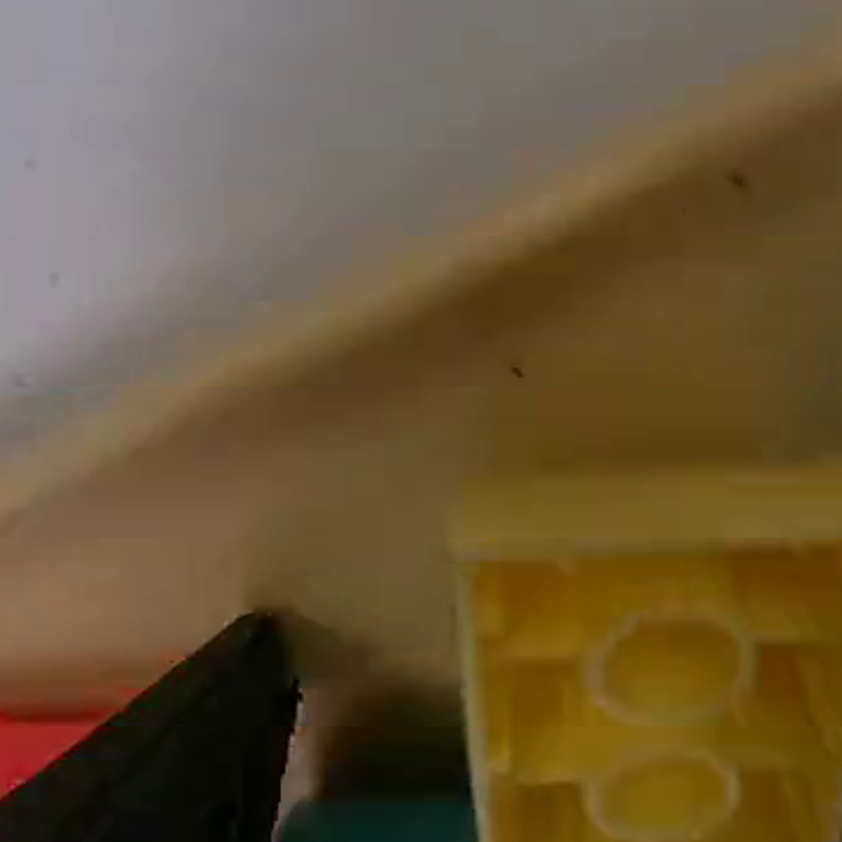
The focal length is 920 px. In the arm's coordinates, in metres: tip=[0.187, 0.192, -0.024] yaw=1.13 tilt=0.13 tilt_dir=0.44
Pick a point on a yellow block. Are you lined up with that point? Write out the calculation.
Yellow block: at (666, 689)
Spot straight below the gripper: (560, 654)
Gap right in the picture ≈ 0.007 m
Gap up in the picture ≈ 0.016 m (measured in the arm's xy plane; from this camera angle, the point appears below the landing spot)
Picture right, in the arm's axes = (cos(yaw), sin(yaw)) = (cos(1.13), sin(1.13)) = (0.427, 0.904)
Picture up, in the arm's axes = (-sin(yaw), cos(yaw)) = (-0.904, 0.427)
Move = gap right * picture right + gap up * picture up = 0.007 * (0.427, 0.904) + 0.016 * (-0.904, 0.427) = (-0.011, 0.013) m
Target = tip + move = (0.187, 0.192) + (-0.011, 0.013) = (0.176, 0.205) m
Length of the move = sqrt((-0.011)^2 + 0.013^2) = 0.017 m
Lined up (within 0.02 m)? 0.017 < 0.02, so yes
